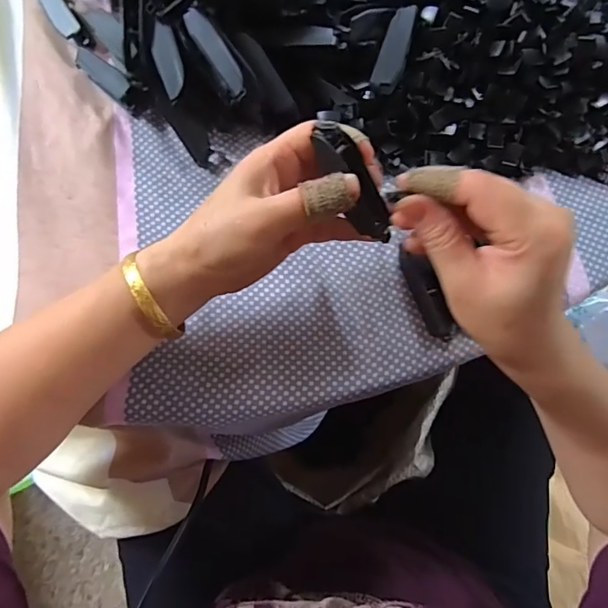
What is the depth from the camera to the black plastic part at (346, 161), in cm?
25.3
